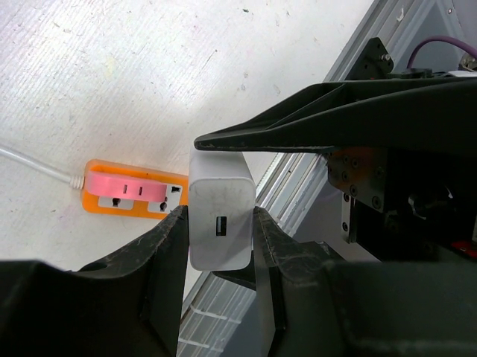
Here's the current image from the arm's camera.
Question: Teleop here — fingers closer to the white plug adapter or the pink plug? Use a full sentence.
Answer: Between the white plug adapter and the pink plug, my fingertips are closest to the white plug adapter.

